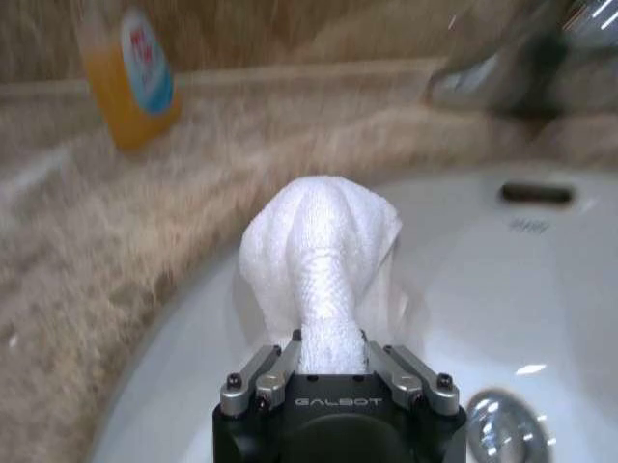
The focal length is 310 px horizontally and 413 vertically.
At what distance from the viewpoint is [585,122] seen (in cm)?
20.9

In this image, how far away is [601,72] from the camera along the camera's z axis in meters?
0.197

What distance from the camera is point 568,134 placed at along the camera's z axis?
211 millimetres

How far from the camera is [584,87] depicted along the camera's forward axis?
0.663ft

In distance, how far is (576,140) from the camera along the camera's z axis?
0.210 metres

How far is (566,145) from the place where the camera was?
0.211m

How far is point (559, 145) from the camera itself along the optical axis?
21.2 centimetres

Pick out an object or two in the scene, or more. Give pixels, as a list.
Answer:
- towel [320,253]

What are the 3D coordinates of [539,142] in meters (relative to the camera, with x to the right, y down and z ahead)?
(0.155, -0.049, 0.215)

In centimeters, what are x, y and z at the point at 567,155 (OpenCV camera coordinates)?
(17.1, -4.2, 21.2)

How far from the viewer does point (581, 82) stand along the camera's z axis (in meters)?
0.201
